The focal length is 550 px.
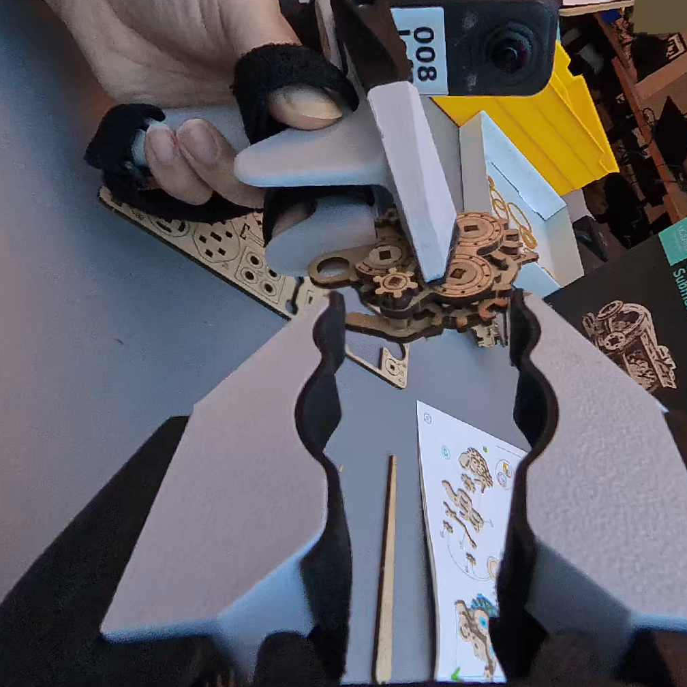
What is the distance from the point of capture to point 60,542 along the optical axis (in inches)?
3.12

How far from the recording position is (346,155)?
0.539ft

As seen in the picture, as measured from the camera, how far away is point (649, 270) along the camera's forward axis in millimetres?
414

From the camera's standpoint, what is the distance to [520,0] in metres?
0.22

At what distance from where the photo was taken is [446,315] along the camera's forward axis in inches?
5.69

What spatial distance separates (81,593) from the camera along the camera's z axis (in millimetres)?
72

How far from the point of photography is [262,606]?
0.07m

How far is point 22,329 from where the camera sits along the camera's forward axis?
0.21 meters
